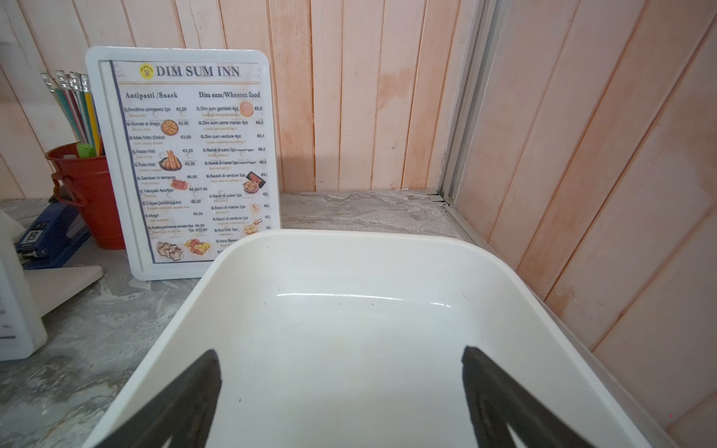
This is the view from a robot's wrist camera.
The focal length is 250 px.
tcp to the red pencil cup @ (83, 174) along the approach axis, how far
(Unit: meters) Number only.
0.215
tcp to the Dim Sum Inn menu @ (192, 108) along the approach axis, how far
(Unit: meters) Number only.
0.212
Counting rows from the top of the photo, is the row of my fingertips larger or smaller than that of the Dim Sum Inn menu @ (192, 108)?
larger
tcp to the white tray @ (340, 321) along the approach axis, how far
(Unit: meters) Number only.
0.114
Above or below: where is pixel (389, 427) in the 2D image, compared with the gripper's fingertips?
below
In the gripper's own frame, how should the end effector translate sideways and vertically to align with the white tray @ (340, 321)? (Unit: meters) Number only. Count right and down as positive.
-0.006, 0.101
